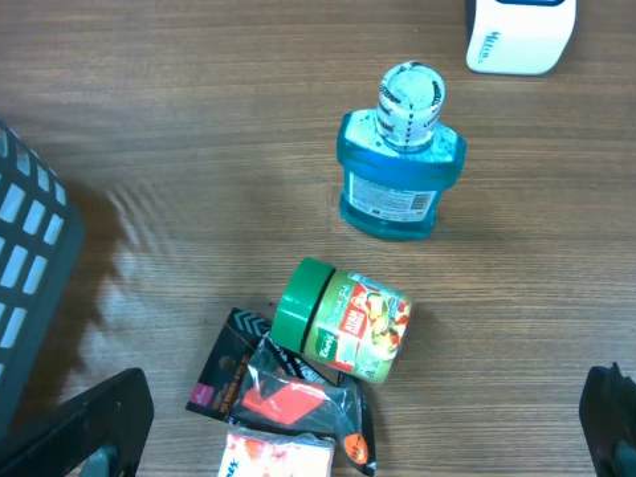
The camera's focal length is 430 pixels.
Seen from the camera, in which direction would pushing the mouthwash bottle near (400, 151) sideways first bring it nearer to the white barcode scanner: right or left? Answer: Right.
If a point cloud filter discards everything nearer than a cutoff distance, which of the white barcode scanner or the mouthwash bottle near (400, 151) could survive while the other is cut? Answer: The white barcode scanner.
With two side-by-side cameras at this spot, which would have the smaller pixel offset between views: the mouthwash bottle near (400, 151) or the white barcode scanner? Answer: The white barcode scanner.
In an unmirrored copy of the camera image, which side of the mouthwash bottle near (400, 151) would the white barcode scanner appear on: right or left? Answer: Right.
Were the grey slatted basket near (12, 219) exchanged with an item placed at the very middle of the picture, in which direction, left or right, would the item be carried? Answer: Left.
